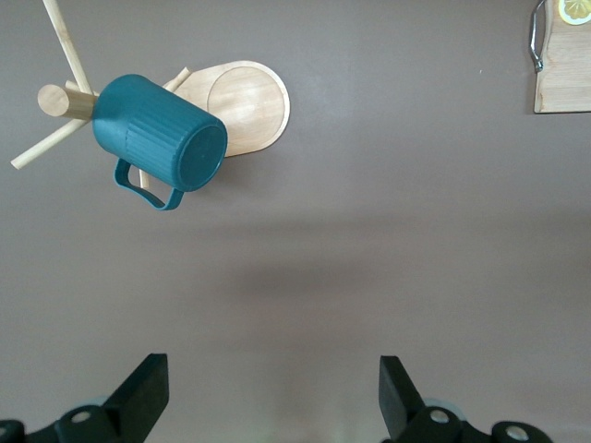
Check whether the distance from the camera to pixel 35,423 exceeds 120 cm.
[a] Yes
[b] No
=> b
Check whether the distance from the camera to the cup near 162,142 exceeds 10 cm.
[a] Yes
[b] No
=> a
Check whether the distance from the camera to the rack near 242,101 exceeds 40 cm.
[a] No
[b] Yes
=> b
Check whether the distance from the camera to pixel 187,93 exceeds 25 cm.
[a] No
[b] Yes
=> b
Check whether the distance from the camera to pixel 173,240 exceeds 100 cm.
[a] Yes
[b] No
=> b
Check whether the distance from the camera to pixel 32,87 exceeds 76 cm.
[a] Yes
[b] No
=> b
